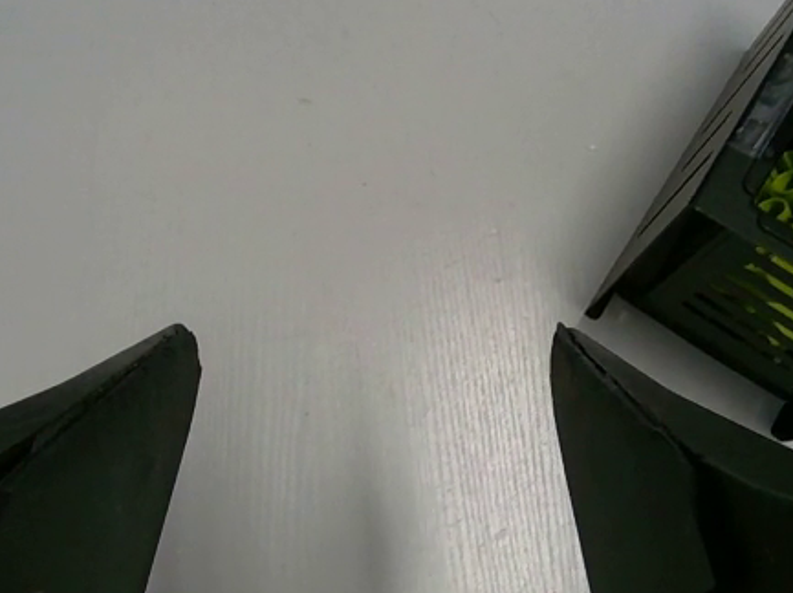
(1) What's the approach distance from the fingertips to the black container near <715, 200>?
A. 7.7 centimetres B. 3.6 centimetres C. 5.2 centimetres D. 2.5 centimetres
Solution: A
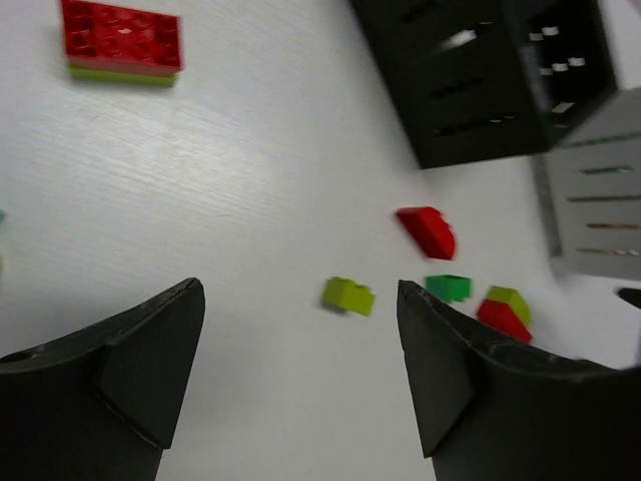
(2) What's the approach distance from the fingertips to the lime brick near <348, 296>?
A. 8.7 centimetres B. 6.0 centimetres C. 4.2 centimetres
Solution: A
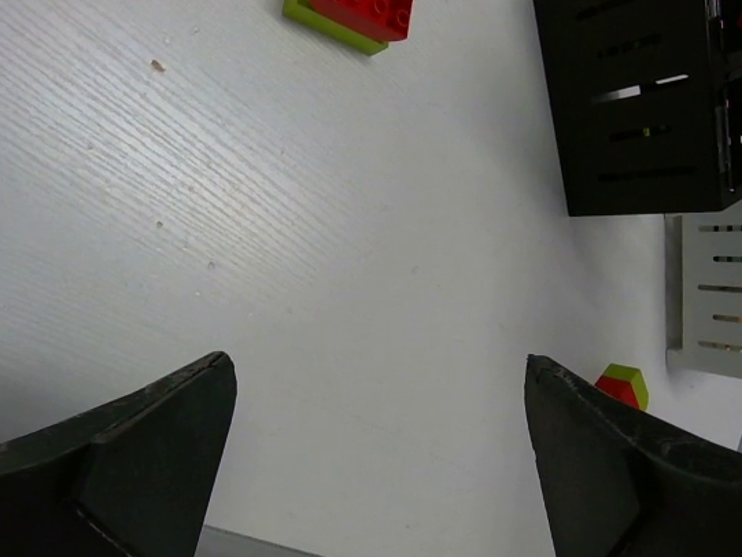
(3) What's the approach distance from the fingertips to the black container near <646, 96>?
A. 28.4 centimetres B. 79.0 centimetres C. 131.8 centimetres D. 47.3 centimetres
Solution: A
